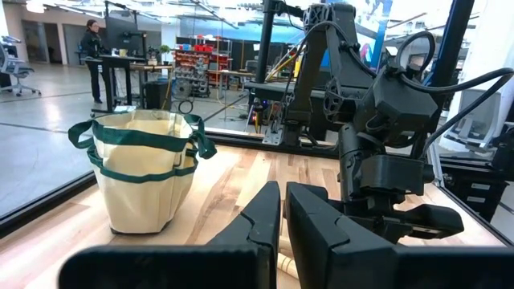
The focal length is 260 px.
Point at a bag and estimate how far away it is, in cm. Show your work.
Location: (141, 148)
Edges: (99, 186), (205, 136)
Apparent size = √((205 − 99)² + (186 − 136)²) = 117 px
Actual size ≈ 15.3 cm
Distance = focal length × actual size ÷ apparent size = 260 × 15.3 ÷ 117 = 34.0 cm
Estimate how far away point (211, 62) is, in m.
4.344
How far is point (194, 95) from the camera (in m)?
4.481
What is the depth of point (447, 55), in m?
0.675
